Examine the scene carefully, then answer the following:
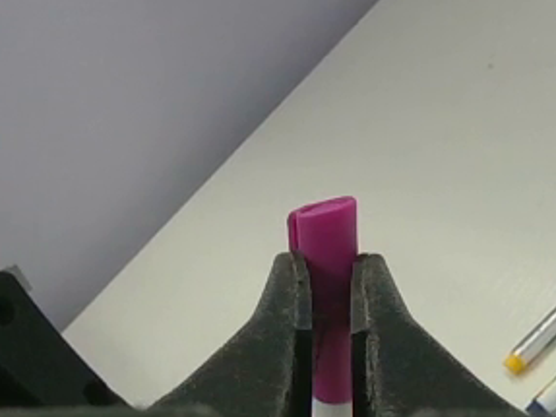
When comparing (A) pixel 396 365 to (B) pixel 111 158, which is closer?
(A) pixel 396 365

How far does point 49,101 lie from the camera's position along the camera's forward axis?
70.2 cm

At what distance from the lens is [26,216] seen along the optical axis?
0.72 metres

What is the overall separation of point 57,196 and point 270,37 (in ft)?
0.87

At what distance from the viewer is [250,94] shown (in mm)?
793

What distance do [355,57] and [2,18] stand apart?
1.066 ft

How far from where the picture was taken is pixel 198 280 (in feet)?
2.13

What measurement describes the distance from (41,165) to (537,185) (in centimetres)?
45.0

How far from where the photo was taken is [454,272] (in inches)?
18.60

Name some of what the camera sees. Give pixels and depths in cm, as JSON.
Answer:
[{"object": "purple cap", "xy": [328, 231], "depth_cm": 14.0}]

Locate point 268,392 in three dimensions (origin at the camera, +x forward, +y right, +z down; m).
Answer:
(0.083, -0.001, 0.020)

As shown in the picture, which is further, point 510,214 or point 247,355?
point 510,214

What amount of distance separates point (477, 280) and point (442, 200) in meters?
0.08

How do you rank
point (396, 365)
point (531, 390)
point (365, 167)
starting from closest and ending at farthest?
point (396, 365) → point (531, 390) → point (365, 167)

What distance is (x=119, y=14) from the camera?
0.71 metres

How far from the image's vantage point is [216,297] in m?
0.62

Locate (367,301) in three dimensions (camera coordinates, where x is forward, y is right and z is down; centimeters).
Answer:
(11.5, 1.4, 1.4)

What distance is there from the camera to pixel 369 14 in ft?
2.62
